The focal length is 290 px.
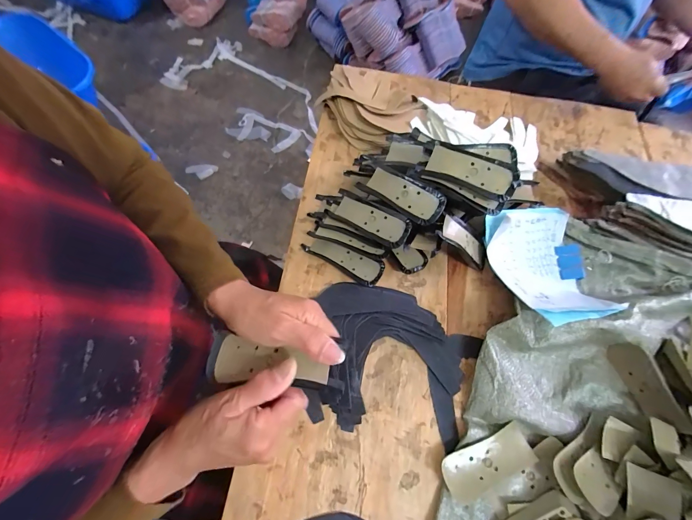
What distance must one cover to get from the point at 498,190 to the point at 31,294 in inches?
16.40

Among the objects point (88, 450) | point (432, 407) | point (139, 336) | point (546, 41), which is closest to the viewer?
point (88, 450)

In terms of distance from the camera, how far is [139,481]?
8.79 inches

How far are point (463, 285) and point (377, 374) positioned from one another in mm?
178

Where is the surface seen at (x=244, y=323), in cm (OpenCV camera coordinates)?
(-8.7, 5.4, 25.1)

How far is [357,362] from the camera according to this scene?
363 mm

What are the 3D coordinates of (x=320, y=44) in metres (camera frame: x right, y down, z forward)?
(-0.138, -1.181, 1.601)

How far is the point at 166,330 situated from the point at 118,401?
2.33 inches

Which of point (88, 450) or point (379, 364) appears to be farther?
point (379, 364)

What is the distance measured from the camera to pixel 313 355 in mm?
247

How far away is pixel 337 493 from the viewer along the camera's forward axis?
321 millimetres

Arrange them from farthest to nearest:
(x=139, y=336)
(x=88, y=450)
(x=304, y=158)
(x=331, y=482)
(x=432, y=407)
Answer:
(x=304, y=158)
(x=432, y=407)
(x=331, y=482)
(x=139, y=336)
(x=88, y=450)

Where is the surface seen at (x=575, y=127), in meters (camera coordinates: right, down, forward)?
(0.436, -0.252, 0.555)

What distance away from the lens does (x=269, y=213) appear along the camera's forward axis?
4.012 feet

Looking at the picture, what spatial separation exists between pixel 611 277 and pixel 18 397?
635mm

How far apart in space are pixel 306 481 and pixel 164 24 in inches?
86.58

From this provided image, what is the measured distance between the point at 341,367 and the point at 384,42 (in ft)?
5.25

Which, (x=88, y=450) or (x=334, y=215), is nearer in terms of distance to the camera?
(x=88, y=450)

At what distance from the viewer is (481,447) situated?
33.3cm

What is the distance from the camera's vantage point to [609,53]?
60.0 centimetres

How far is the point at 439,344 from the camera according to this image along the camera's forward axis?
15.06 inches

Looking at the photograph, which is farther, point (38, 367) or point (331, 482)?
point (331, 482)

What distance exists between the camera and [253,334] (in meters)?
0.25
